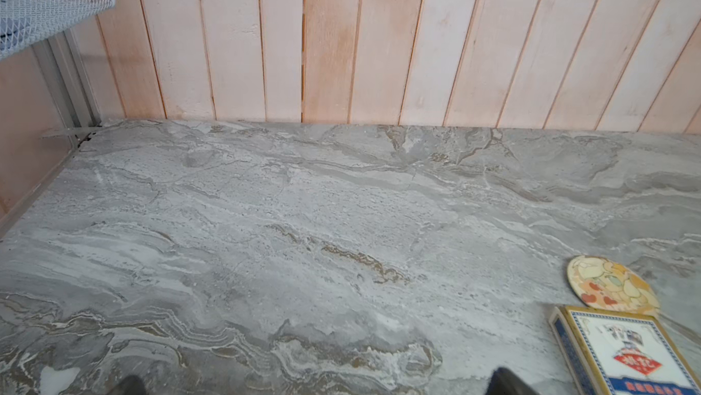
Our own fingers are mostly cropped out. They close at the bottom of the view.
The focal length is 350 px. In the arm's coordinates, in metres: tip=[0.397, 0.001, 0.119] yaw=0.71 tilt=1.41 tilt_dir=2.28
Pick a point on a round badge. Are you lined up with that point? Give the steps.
Round badge: at (608, 287)
Going straight down, the gripper lands: below the picture
Gap right in the picture ~ 0.223 m
Gap up in the picture ~ 0.120 m
Picture right, in the arm's axes = (cos(yaw), sin(yaw)) = (cos(0.71), sin(0.71)) = (0.758, 0.652)
Picture up, in the arm's axes = (-sin(yaw), cos(yaw)) = (-0.652, 0.758)
Move = gap right * picture right + gap up * picture up = 0.223 * (0.758, 0.652) + 0.120 * (-0.652, 0.758) = (0.091, 0.236) m
Goal = tip + move = (0.397, 0.001) + (0.091, 0.236) = (0.488, 0.237) m
Distance to move = sqrt(0.091**2 + 0.236**2) = 0.253 m
Lined up (within 0.02 m)? 0.253 >= 0.02, so no
